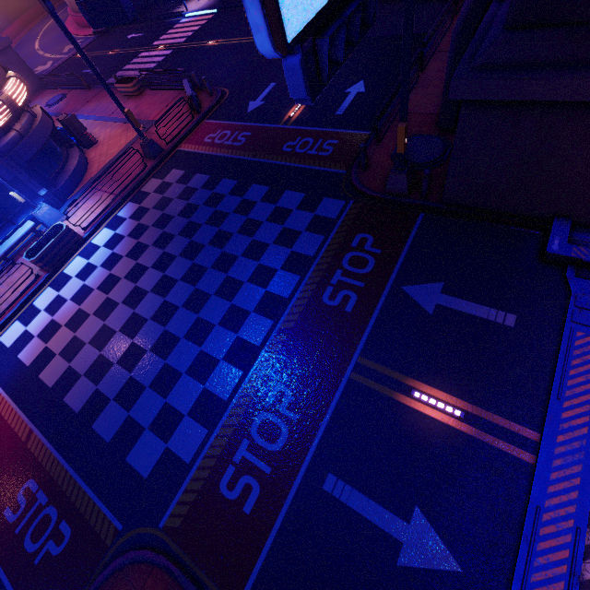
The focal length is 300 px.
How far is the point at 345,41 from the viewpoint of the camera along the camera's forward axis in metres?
4.39

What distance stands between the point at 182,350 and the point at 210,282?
2.68 metres

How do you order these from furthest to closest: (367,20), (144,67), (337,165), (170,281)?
(144,67) > (337,165) > (170,281) > (367,20)

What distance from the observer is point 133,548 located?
7273mm

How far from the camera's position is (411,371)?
7656 millimetres

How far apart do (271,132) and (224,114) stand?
4.35m

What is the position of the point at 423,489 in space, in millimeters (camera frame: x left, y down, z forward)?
(-2789, 4229, 6398)

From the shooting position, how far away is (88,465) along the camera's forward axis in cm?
866

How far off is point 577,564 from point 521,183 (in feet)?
27.6

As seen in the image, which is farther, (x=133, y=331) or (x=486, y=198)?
(x=133, y=331)

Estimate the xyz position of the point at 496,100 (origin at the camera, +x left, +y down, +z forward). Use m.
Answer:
(-4.49, -4.32, 6.57)

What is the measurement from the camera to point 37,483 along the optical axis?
8.77 metres

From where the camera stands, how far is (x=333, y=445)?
7.27m

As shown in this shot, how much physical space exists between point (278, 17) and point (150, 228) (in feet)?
39.8

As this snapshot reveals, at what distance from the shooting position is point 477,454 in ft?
21.2

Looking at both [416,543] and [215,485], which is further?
[215,485]

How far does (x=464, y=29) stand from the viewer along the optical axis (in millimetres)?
8875

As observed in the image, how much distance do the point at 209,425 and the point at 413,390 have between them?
559 cm

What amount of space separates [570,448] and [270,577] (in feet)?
22.4

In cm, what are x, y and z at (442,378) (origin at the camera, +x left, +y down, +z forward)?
(-371, 209, 739)

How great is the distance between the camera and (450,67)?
9.88m

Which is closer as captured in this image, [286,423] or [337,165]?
[286,423]

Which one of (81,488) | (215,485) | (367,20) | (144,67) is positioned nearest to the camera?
(367,20)
